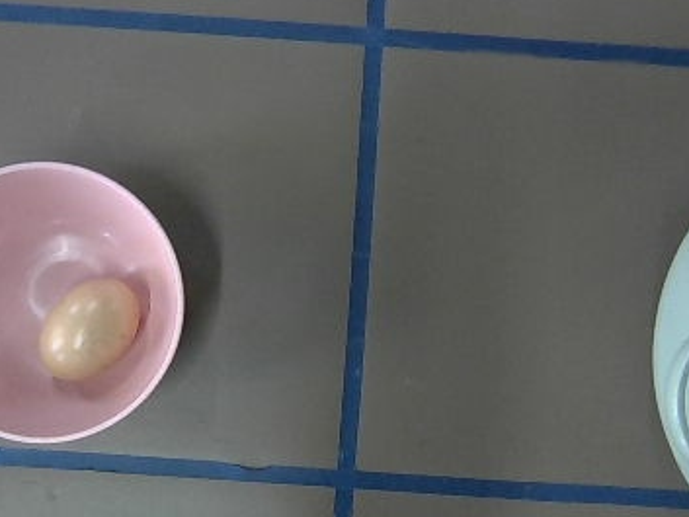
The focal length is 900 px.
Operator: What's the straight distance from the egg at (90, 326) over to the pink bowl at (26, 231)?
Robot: 6.3 cm
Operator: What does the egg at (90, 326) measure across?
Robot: 4.1 cm
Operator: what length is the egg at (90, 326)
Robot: 5.8 cm
